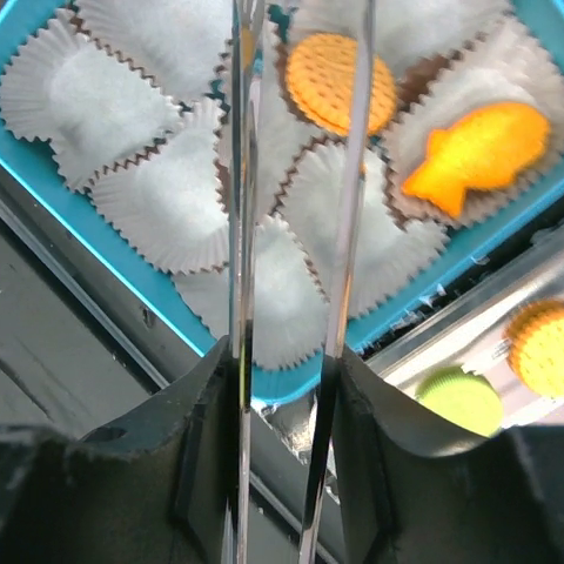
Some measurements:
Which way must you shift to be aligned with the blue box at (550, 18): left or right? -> Measured against the claw, the blue box lies right.
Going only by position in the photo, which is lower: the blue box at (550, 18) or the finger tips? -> In the photo, the finger tips appear lower than the blue box at (550, 18).
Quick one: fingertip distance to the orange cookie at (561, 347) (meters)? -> The orange cookie at (561, 347) sits 0.162 m from the gripper's fingertips.
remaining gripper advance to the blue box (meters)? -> The blue box lies ahead of the gripper tips, along the gripper axis, by 0.092 m.
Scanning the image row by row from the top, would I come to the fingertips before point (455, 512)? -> Yes.
